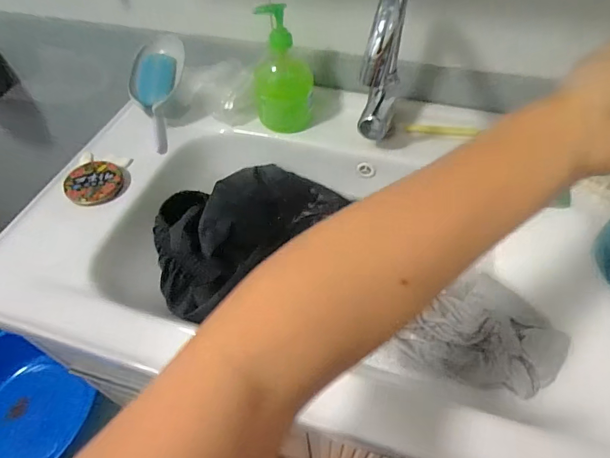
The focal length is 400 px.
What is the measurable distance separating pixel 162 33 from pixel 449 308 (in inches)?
22.88

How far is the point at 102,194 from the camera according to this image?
1.679 ft

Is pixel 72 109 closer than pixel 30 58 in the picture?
No

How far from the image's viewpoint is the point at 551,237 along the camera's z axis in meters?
0.509

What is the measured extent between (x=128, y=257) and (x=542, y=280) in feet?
1.721

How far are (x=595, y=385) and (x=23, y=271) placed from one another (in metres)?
0.644

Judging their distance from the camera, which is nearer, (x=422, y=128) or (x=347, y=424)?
(x=347, y=424)

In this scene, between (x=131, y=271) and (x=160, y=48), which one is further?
(x=160, y=48)

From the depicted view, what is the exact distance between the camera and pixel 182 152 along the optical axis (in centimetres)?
55.6

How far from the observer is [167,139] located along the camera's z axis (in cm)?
58.9

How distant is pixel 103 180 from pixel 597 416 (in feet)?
2.009

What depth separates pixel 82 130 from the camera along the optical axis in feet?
3.234

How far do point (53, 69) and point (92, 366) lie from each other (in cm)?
69.5

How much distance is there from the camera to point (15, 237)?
48.6cm

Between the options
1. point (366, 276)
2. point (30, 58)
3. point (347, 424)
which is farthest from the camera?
point (30, 58)

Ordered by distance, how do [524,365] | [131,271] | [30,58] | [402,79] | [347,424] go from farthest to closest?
[30,58] > [402,79] > [131,271] > [524,365] > [347,424]

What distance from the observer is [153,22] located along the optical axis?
636 millimetres

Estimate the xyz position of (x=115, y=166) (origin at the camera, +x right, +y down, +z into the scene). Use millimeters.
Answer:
(-257, -84, 539)

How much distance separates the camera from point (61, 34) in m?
0.894

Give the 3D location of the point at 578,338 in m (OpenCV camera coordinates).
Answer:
(0.287, 0.115, 0.416)

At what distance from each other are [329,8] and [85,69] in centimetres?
67.8

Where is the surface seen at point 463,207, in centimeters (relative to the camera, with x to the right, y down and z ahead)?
(8.6, -1.1, 21.7)

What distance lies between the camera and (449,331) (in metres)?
0.477
